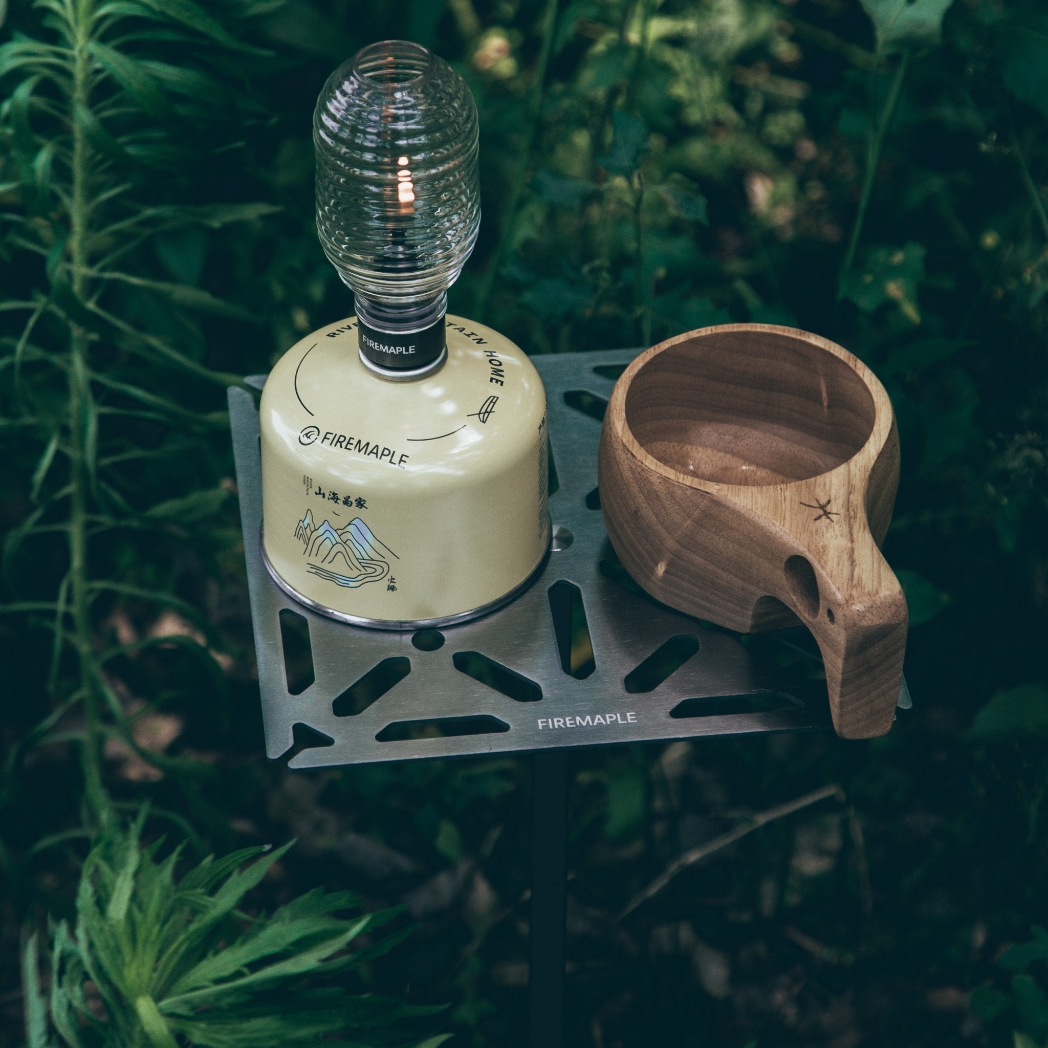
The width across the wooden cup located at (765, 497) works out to 4 inches.
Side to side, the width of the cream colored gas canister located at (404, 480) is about 4 inches.
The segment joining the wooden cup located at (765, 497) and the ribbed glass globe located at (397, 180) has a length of 7 inches.
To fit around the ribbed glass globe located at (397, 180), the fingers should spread 2 inches.
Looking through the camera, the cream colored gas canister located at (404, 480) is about 29 inches away.
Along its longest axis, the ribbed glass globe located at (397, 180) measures 4 inches.
